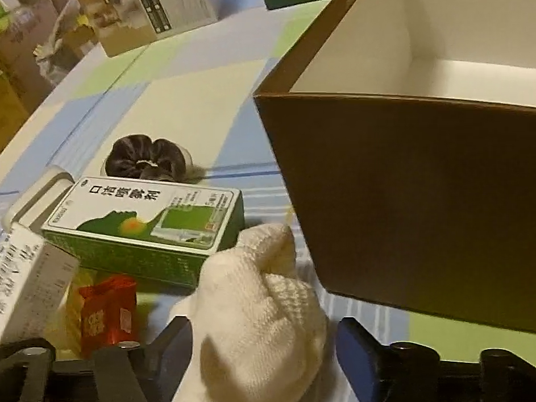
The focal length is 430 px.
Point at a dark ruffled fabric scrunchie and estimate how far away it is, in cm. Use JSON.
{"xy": [139, 158], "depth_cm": 29.8}
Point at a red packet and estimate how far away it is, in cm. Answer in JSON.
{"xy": [108, 314], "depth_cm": 22.1}
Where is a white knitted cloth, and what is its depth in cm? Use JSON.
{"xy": [259, 324], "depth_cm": 15.6}
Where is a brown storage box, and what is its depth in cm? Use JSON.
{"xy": [468, 161], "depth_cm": 11.7}
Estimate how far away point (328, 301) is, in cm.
21.6
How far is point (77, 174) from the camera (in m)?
0.383
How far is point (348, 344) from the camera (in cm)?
11.3
